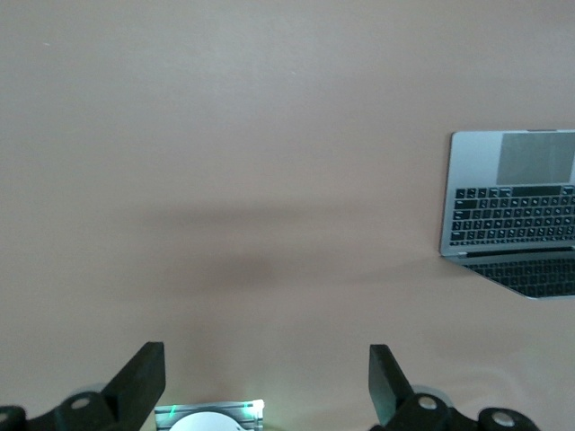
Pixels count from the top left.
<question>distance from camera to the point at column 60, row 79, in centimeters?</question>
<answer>The camera sees the point at column 60, row 79 at a depth of 46.7 cm.</answer>
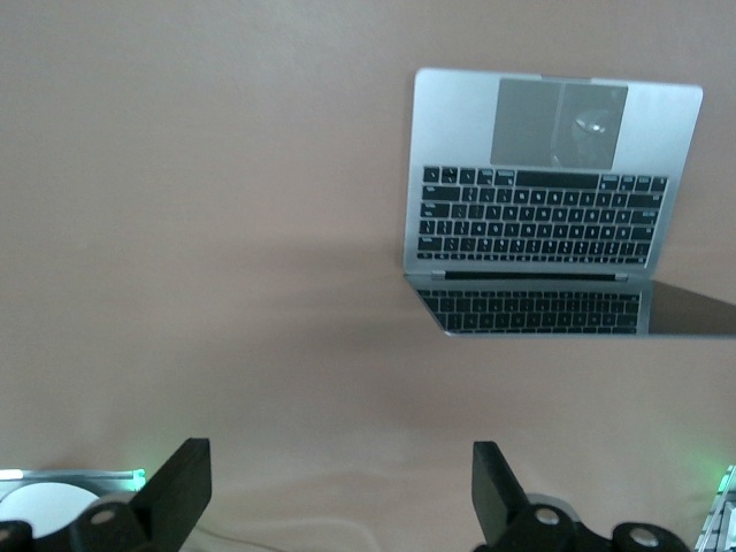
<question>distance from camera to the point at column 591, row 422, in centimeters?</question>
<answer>The camera sees the point at column 591, row 422 at a depth of 59.3 cm.</answer>
